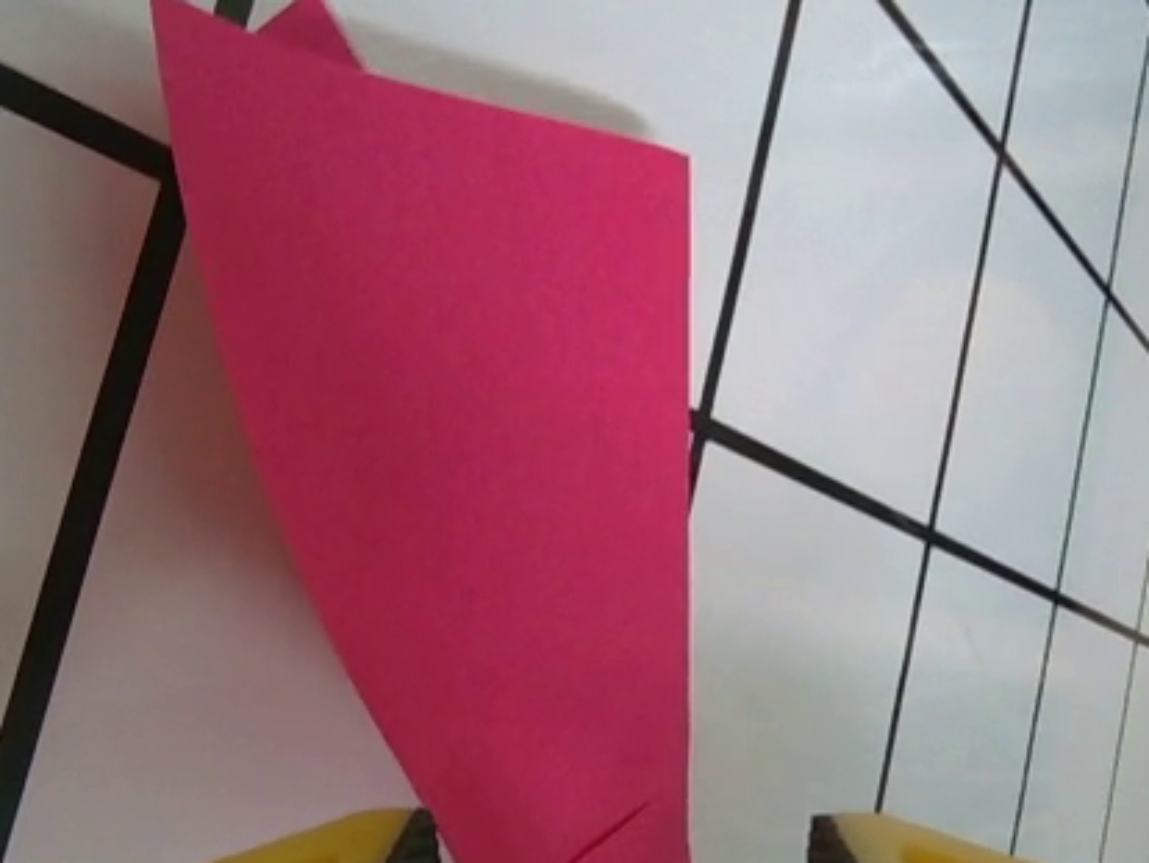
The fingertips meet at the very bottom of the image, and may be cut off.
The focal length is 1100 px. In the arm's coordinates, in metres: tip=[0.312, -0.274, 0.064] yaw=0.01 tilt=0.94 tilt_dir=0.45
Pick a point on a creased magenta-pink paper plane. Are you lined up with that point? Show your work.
Creased magenta-pink paper plane: at (442, 276)
Spot straight below the gripper: (255, 720)
Error right in the picture ≈ 0.023 m
Error up in the picture ≈ 0.053 m
Picture right, in the arm's axes = (cos(yaw), sin(yaw)) = (cos(0.01), sin(0.01)) = (1.000, 0.010)
Picture up, in the arm's axes = (-sin(yaw), cos(yaw)) = (-0.010, 1.000)
Move = error right · picture right + error up · picture up = 0.023 · (1.000, 0.010) + 0.053 · (-0.010, 1.000) = (0.022, 0.053) m
Goal = tip + move = (0.312, -0.274) + (0.022, 0.053) = (0.334, -0.221) m
Distance to move = √(0.022² + 0.053²) = 0.057 m
Lined up (within 0.02 m)? 0.057 ≥ 0.02, so no
